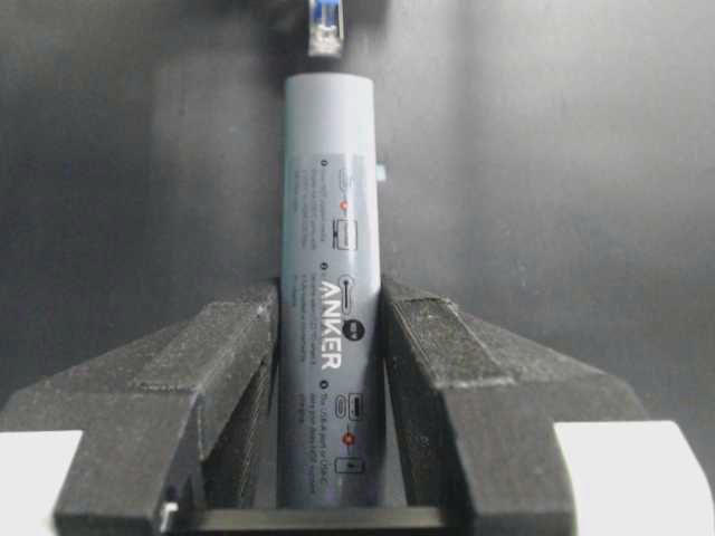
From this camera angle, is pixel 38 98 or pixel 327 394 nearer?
pixel 327 394

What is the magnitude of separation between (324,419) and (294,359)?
14mm

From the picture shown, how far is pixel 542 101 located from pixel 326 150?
0.552ft

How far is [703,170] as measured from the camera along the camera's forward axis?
0.279 meters

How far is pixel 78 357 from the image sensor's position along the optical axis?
0.256 m

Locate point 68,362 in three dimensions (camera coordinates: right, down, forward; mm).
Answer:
(-99, 36, 255)

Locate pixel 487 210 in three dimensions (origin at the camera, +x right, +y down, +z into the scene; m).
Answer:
(0.058, -0.021, 0.287)

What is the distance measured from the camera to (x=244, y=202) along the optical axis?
27.6 centimetres

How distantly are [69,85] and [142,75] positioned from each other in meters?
0.029

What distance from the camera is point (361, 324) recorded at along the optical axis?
0.150m

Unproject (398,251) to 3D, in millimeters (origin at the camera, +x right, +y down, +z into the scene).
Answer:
(21, -5, 281)

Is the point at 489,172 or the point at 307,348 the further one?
the point at 489,172

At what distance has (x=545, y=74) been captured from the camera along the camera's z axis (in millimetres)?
297

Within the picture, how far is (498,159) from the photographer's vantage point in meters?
0.291

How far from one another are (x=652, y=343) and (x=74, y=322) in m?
0.219

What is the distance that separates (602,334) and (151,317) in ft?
0.565

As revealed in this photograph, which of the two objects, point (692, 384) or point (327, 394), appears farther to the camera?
point (692, 384)

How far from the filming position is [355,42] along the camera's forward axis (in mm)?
293

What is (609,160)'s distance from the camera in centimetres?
28.9

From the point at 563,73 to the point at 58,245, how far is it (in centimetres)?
21.4

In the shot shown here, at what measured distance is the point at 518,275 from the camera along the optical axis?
0.282 meters
